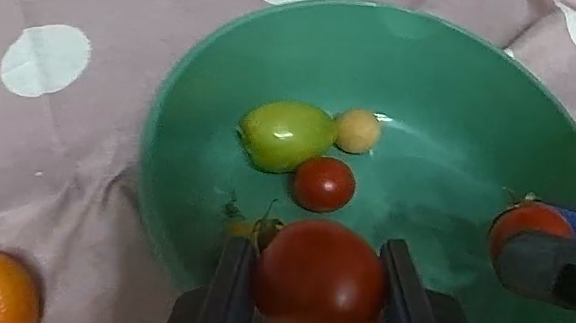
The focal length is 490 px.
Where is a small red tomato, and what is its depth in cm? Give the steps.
Pixel: (324, 183)
Edge pixels: (289, 185), (355, 185)
Span in the image = 355 - 289 = 66 px
Real span ~ 3.4 cm
Distance from the camera = focal length * real span / span in the image = 490 * 3.4 / 66 = 25.2 cm
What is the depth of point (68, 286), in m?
0.19
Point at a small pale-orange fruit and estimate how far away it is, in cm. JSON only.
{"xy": [358, 132], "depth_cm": 27.8}
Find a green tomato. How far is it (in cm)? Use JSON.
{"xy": [287, 133], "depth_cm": 25.2}
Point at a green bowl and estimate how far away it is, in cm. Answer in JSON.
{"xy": [480, 57], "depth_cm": 26.2}
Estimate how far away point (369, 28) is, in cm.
26.9
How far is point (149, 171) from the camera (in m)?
0.17
